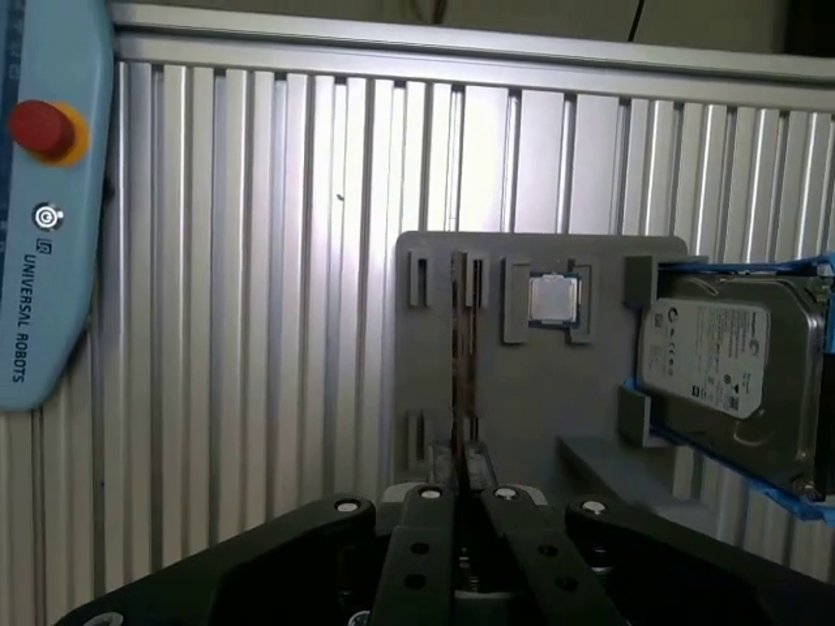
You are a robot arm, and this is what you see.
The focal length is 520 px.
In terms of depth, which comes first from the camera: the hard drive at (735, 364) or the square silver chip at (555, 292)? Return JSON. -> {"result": "hard drive"}
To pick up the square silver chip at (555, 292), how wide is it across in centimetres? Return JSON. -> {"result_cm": 3.2}
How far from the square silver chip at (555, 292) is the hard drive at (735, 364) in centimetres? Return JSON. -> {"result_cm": 11.6}
